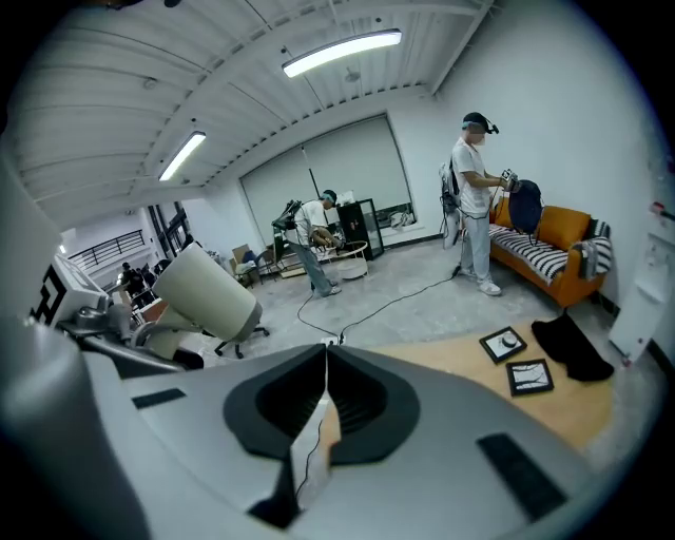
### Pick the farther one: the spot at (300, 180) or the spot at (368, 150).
the spot at (300, 180)

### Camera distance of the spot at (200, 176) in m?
2.55 m

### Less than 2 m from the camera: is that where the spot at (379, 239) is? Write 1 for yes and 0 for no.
0

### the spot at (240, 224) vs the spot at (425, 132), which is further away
the spot at (240, 224)

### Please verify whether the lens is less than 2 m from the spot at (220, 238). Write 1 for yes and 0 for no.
0

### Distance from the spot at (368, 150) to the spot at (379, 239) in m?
1.63 m

